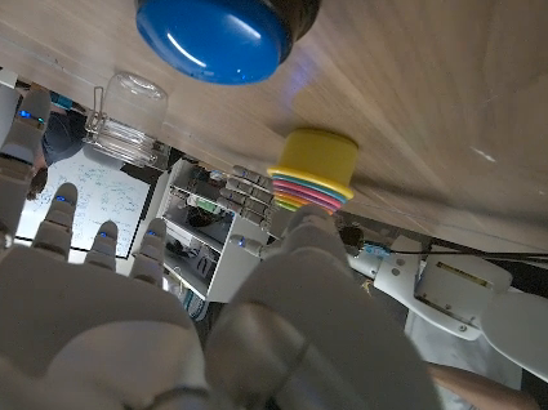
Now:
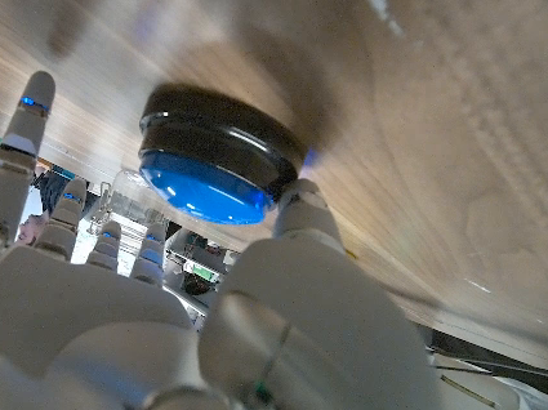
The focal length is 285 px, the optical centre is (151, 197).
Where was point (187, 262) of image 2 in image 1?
[191, 196]
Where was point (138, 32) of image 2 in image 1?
out of view
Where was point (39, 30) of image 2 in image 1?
out of view
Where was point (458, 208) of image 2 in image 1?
[481, 22]
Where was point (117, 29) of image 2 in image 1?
out of view
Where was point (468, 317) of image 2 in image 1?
[467, 209]
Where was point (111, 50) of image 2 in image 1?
out of view
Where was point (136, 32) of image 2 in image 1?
out of view
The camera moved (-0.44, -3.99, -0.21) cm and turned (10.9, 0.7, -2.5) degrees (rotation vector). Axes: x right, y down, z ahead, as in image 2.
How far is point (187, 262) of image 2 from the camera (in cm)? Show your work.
Same point in image 1: (191, 196)
Lens distortion: small
Without the rotation = (191, 196) rotated by (-10.9, -0.7, 2.5) degrees = (187, 253)
Parallax in y = 253 - 262 = -9 px, too small to triangulate
Depth by eye ≈ 243.6 cm
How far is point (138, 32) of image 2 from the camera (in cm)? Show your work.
Same point in image 1: out of view, so can't triangulate
Depth by eye ≈ 10.2 cm
